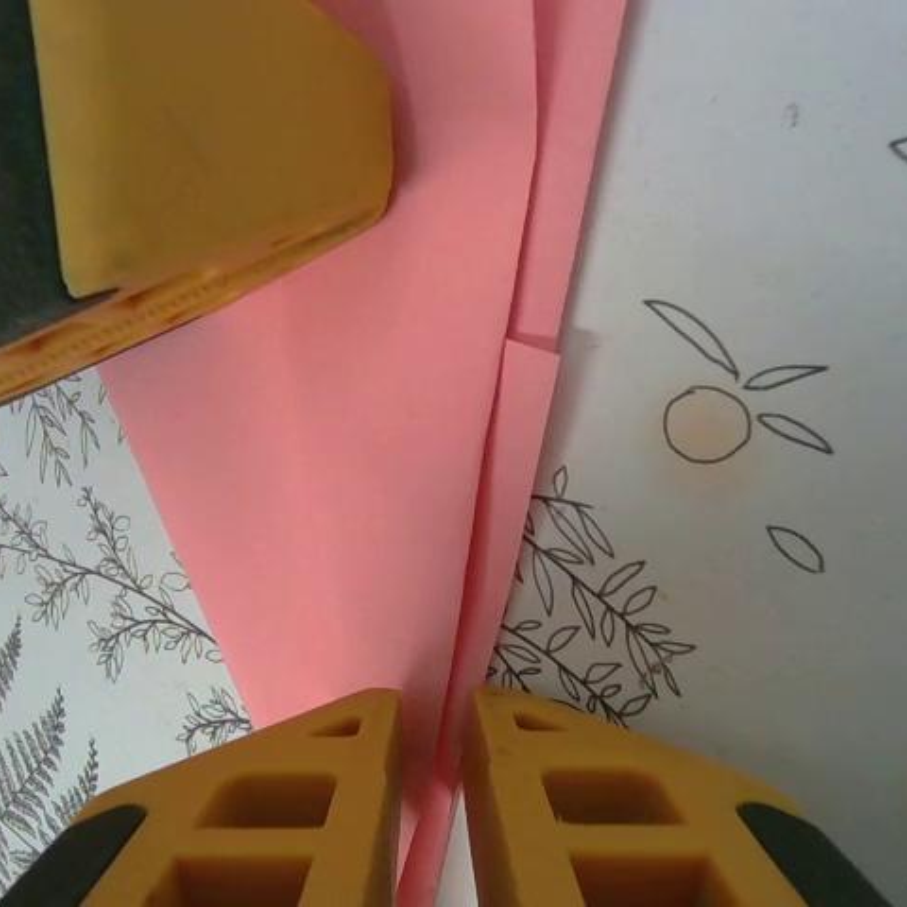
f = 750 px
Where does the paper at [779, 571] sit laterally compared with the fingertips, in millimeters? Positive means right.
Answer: +33
